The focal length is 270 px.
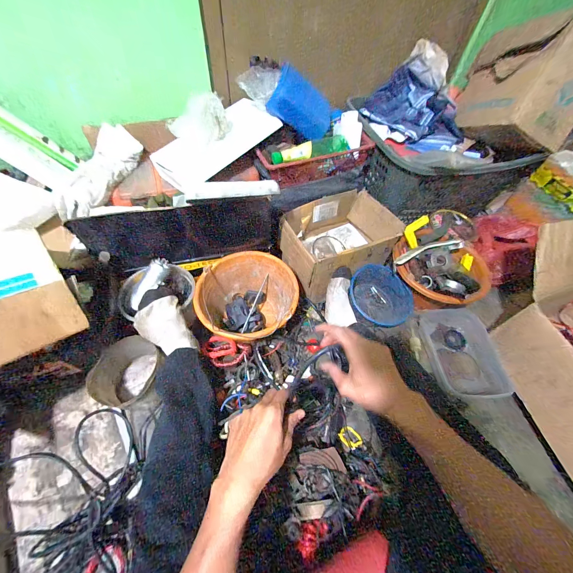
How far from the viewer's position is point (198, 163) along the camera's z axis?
690 mm

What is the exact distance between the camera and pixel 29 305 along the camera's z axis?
444mm

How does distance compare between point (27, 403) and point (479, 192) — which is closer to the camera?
point (27, 403)

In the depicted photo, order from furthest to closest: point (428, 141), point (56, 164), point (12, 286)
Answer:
1. point (428, 141)
2. point (56, 164)
3. point (12, 286)

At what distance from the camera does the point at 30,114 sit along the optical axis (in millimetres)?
683

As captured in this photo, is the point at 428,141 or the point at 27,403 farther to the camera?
the point at 428,141

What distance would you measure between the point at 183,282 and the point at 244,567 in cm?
57.6

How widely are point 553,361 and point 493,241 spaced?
0.429 metres

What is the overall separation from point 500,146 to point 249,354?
931 millimetres

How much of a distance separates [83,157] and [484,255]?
4.175 ft

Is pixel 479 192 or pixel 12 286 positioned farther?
pixel 479 192

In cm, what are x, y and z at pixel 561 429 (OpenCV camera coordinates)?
(60.8, 31.7, 60.3)

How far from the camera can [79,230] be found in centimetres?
57.3

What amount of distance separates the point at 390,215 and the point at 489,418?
1.846 feet

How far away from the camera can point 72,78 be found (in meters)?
0.674

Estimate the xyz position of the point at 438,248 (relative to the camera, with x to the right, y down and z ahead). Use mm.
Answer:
(431, -107, 772)

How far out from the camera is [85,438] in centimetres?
62.3

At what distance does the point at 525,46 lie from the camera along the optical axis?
0.681 meters

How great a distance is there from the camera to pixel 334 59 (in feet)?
2.730

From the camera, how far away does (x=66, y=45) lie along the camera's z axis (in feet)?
2.081

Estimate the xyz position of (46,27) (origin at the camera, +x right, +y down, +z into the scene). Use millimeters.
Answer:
(-533, -573, 604)

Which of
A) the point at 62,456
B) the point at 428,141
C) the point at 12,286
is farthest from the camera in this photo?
the point at 428,141

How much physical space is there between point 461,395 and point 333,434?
0.356 m
